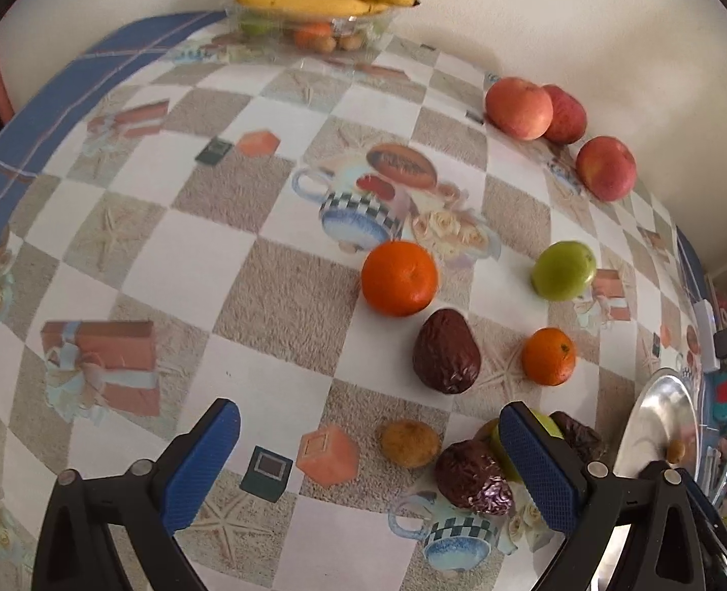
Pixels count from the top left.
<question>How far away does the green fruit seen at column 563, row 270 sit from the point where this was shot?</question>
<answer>approximately 0.168m</answer>
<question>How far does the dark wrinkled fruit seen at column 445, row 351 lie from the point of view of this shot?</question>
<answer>approximately 0.137m</answer>
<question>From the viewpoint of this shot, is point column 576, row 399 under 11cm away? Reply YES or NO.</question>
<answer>NO</answer>
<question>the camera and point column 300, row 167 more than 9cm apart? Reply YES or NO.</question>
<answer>YES</answer>
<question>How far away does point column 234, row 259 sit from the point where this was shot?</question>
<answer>approximately 0.163m</answer>
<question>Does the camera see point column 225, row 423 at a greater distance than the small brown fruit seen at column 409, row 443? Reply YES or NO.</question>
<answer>NO</answer>
